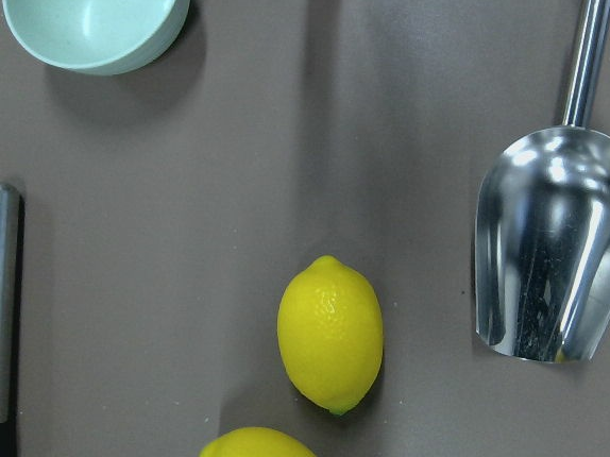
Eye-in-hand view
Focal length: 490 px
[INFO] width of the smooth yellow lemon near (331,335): 7.1 cm
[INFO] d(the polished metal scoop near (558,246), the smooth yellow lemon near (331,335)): 15.0 cm
